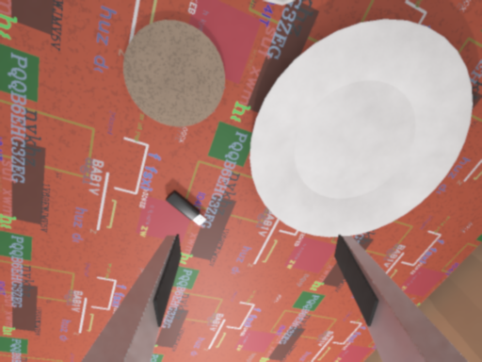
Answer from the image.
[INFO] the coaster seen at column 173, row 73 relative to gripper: Left 71 mm; up 74 mm; forward 155 mm.
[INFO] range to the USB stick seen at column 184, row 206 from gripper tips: 186 mm.
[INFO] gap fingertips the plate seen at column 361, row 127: 215 mm.
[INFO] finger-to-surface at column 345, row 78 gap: 204 mm.
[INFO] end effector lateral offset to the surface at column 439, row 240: Right 286 mm.
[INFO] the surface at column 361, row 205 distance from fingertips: 243 mm.
